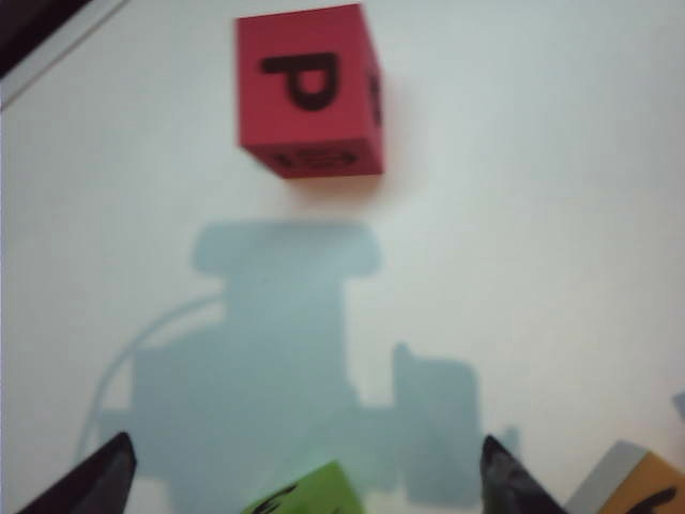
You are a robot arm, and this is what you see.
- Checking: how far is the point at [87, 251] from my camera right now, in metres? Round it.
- I'd estimate 0.24 metres.
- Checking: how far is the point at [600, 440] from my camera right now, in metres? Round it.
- I'd estimate 0.19 metres.
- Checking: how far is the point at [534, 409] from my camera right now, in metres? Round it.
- I'd estimate 0.20 metres.
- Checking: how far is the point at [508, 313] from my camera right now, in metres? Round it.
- I'd estimate 0.20 metres.
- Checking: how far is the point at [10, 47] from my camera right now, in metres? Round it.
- I'd estimate 0.26 metres.
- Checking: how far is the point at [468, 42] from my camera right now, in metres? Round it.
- I'd estimate 0.21 metres.
